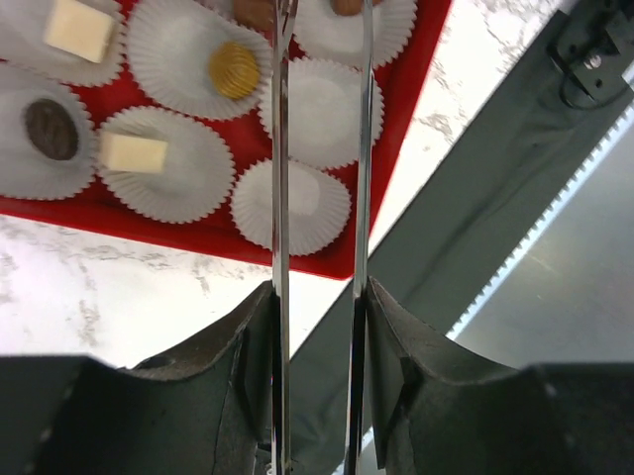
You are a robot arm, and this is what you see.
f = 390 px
**Question:** Suppose two grippers wait at opposite side edges of the image. Which one, right or left, has the shorter reach to the cream cube at pixel (77, 29)?
**Answer:** left

**Question:** Suppose the photo fades out column by column, beginning on the left. Is the cream cube at pixel (77, 29) gone before the middle of the picture?
**Answer:** yes

**Question:** Assuming x increases rightward, does the red box at pixel (95, 212) have a larger x-coordinate than the image's centre pixel?
**Answer:** no

